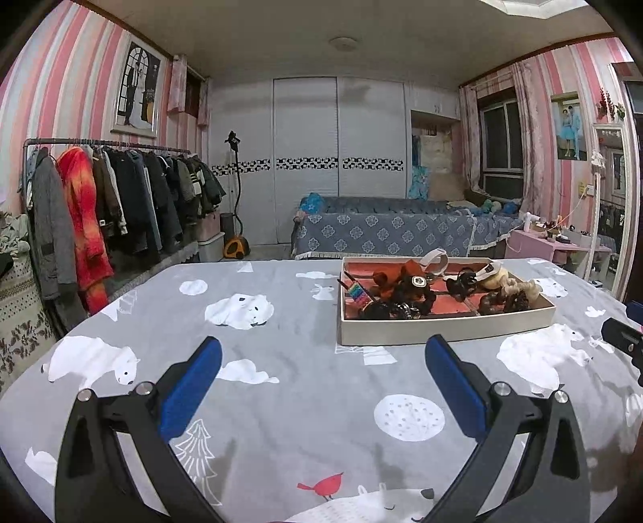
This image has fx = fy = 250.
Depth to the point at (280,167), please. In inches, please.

130.9 inches

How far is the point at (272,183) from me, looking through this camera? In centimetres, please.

339.4 centimetres

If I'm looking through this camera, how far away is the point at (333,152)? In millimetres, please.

3278 millimetres

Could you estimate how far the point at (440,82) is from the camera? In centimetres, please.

279.8 centimetres

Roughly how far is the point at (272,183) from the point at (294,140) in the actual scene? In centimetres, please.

70.4 centimetres

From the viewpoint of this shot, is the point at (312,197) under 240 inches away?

yes

